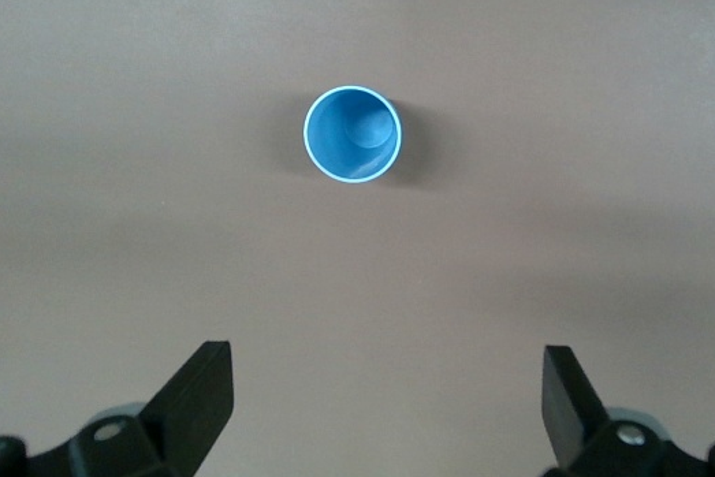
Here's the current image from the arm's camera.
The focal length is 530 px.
> Along the approach direction, how far is the light-blue cup near <352, 133> past the fingertips?
The light-blue cup near <352, 133>: 370 mm.
> how much do we translate the arm in the plane at right angles to the fingers to target the light-blue cup near <352, 133>
Approximately 60 mm left and 47 mm up.
